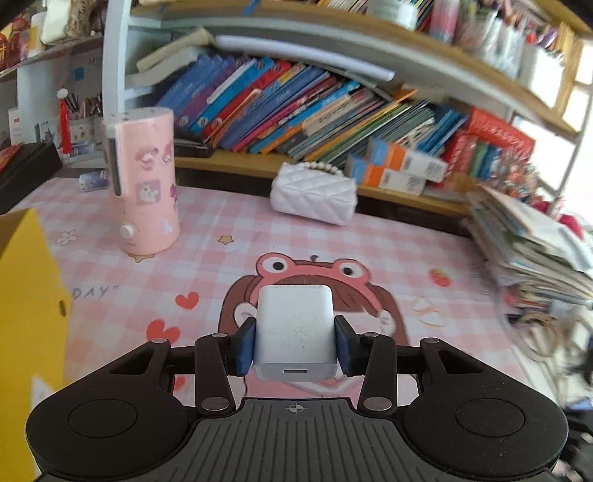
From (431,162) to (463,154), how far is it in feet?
0.521

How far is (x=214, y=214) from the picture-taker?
38.6cm

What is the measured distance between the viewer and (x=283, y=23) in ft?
1.186

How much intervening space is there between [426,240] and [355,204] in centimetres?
15.6

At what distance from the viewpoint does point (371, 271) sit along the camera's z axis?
1.137 ft

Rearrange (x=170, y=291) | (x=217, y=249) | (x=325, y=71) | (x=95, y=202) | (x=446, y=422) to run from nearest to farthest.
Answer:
(x=446, y=422) < (x=170, y=291) < (x=217, y=249) < (x=95, y=202) < (x=325, y=71)

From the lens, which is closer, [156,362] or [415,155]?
[156,362]

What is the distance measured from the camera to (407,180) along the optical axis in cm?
46.1

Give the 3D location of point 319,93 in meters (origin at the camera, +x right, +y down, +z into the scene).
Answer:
(0.037, -0.283, 0.421)

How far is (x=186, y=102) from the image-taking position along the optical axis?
42.9cm

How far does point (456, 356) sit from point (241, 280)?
0.812 ft

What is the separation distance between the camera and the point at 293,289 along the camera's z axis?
14.4 centimetres

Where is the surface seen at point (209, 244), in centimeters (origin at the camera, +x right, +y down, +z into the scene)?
(-11.1, -1.5, 33.4)

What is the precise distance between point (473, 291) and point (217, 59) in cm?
57.2

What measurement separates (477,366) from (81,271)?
36.6 centimetres

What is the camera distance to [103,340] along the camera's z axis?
202 millimetres

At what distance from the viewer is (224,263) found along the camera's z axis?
1.025 feet

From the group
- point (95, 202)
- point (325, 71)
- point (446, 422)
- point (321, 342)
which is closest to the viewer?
point (446, 422)

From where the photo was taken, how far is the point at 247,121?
45.6 centimetres

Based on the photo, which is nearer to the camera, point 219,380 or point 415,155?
point 219,380

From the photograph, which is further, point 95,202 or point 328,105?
point 328,105

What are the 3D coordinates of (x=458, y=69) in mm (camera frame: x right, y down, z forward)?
(310, -359, 375)

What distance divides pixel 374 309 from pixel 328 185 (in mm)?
192
